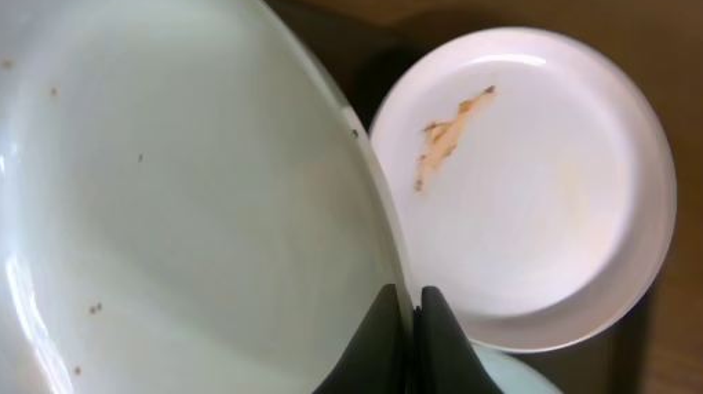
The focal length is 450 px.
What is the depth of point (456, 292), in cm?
25.7
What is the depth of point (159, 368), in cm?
13.7
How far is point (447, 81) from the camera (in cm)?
27.5
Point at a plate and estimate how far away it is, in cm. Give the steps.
Pixel: (518, 141)
Edges: (491, 30), (570, 343)
Size in the image = √((570 − 491)² + (343 − 30)²) = 323 px
Physical size ≈ 18.7 cm
Depth = focal length × physical size ÷ size in the image = 450 × 18.7 ÷ 323 = 26.1 cm
